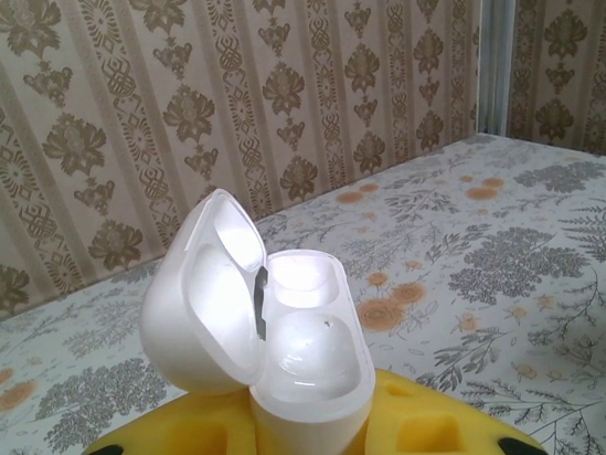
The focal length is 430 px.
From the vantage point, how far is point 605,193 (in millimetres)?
537

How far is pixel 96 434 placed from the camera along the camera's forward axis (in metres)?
0.33

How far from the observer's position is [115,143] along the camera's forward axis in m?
0.53

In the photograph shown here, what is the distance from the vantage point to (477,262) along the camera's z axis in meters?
0.45

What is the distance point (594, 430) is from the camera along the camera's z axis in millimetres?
271

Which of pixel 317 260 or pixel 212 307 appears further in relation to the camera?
pixel 317 260

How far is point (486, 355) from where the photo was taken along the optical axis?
33.9 centimetres

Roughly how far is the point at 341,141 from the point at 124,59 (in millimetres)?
340

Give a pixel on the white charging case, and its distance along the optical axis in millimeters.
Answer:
(315, 373), 73 millimeters

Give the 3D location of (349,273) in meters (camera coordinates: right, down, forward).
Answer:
(0.050, 0.050, 0.468)

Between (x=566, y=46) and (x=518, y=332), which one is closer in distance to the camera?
(x=518, y=332)

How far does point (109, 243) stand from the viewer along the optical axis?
0.56 meters

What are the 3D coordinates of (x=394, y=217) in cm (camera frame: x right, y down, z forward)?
(12.0, -1.4, 56.5)

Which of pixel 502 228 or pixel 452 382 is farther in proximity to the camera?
pixel 502 228

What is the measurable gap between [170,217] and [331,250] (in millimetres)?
234

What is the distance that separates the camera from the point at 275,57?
23.47 inches

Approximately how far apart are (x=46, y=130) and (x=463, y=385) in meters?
0.50

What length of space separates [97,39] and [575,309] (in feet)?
1.83
